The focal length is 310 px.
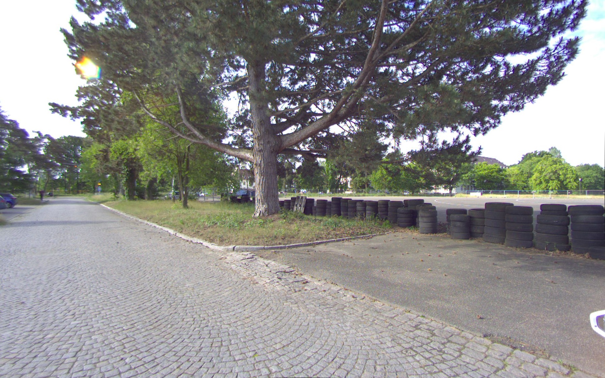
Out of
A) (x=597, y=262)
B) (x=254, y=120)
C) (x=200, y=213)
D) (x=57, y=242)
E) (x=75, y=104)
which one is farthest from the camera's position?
(x=75, y=104)

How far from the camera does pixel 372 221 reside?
12.4m

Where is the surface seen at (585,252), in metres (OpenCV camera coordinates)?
(6.51, 1.35, 7.18)

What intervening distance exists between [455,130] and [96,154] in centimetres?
3816

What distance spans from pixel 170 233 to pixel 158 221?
306cm

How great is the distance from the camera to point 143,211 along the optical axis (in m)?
18.6

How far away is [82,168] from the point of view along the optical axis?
142 ft

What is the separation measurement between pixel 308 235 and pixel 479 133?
775 centimetres

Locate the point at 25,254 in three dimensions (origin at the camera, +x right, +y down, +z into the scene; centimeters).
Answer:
(-668, 147, 743)

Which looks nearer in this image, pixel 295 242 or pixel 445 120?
pixel 445 120

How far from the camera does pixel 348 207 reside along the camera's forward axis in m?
16.5

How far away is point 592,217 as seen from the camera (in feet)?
24.3

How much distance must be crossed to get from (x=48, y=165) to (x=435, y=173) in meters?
97.0

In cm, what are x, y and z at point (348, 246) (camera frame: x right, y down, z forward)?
(116, 141, 833)

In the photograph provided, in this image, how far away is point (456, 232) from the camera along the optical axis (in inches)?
391

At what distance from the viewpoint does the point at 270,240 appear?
850 cm

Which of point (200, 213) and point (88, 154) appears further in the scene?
point (88, 154)

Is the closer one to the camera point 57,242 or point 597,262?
point 597,262

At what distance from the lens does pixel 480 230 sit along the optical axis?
9896 mm

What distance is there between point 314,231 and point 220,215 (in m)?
5.21

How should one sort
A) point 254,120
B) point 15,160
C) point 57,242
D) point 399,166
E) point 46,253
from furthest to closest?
point 15,160 > point 399,166 > point 254,120 > point 57,242 > point 46,253

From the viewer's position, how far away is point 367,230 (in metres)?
10.7

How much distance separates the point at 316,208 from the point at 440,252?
1130cm
